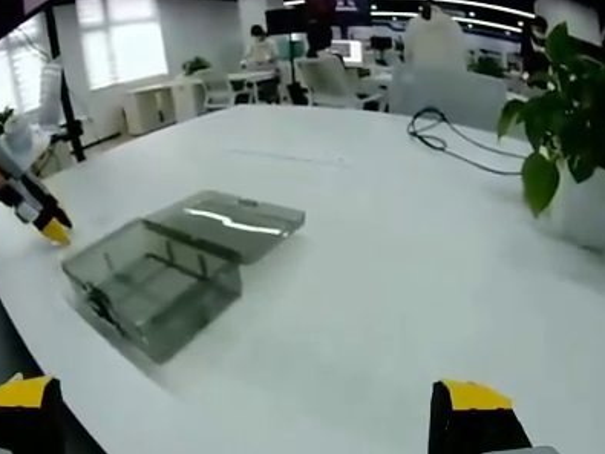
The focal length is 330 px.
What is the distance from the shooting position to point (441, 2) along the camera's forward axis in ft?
14.738

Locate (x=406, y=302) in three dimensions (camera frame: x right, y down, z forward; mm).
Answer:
(102, 71, 296)

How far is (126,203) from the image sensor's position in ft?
1.678

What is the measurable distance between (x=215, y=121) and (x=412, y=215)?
86.7cm

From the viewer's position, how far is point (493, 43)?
4.505 m

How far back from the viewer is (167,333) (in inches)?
8.81

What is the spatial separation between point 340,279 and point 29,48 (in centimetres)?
518.9

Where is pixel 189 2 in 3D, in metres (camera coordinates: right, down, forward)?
(-1.865, -4.178, 4.666)

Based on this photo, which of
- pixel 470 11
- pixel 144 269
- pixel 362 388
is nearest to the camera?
pixel 362 388

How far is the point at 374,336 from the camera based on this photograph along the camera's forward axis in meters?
0.261

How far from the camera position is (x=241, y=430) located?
18.6 cm

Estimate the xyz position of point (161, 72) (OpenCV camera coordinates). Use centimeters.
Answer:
(-228.6, -267.3, 471.2)

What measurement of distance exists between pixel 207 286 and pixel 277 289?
0.276 ft

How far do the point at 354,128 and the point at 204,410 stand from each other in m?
0.855

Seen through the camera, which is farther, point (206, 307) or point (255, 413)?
point (206, 307)

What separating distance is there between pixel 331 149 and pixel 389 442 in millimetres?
629

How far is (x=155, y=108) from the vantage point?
14.042 ft

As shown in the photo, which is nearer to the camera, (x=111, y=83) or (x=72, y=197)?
(x=72, y=197)

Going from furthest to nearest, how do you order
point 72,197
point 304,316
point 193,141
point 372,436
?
point 193,141 → point 72,197 → point 304,316 → point 372,436

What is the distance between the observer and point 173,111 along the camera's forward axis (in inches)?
167.70

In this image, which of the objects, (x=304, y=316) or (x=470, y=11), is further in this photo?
(x=470, y=11)

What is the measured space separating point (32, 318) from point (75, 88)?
16.249 feet

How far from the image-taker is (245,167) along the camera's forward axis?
2.069 feet
